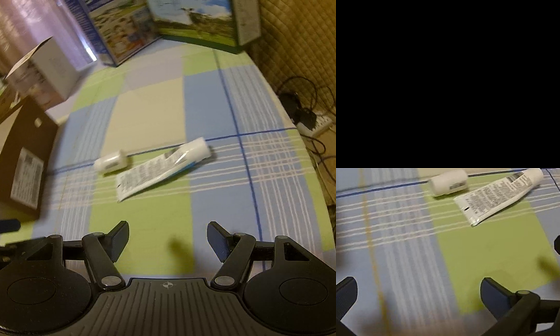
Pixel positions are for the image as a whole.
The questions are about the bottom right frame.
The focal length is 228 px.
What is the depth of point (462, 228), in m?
0.26
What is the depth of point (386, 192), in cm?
27.2
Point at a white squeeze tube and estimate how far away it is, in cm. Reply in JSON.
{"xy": [498, 195], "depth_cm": 27.8}
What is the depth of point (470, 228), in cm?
26.3
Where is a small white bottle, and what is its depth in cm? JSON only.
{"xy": [449, 182], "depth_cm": 26.2}
